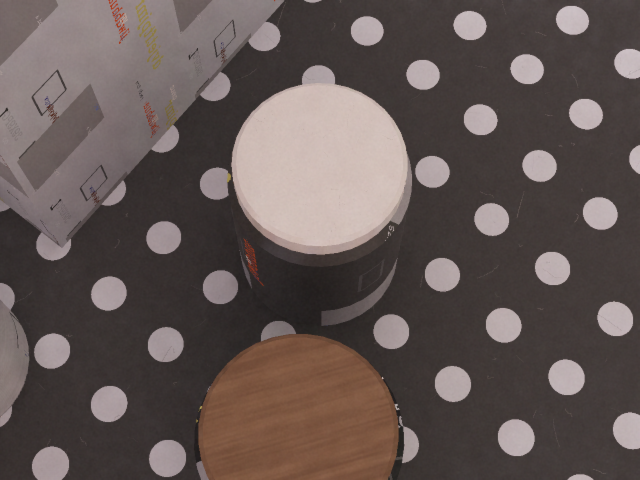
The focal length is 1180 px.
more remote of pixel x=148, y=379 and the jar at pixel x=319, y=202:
Pixel x=148, y=379.
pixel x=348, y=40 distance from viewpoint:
65.2 centimetres.
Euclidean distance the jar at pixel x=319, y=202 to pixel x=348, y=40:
19.0 centimetres.
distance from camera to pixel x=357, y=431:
46.0 centimetres.
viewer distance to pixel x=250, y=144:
49.6 centimetres.
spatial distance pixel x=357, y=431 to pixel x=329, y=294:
9.6 centimetres.
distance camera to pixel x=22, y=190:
53.7 centimetres.
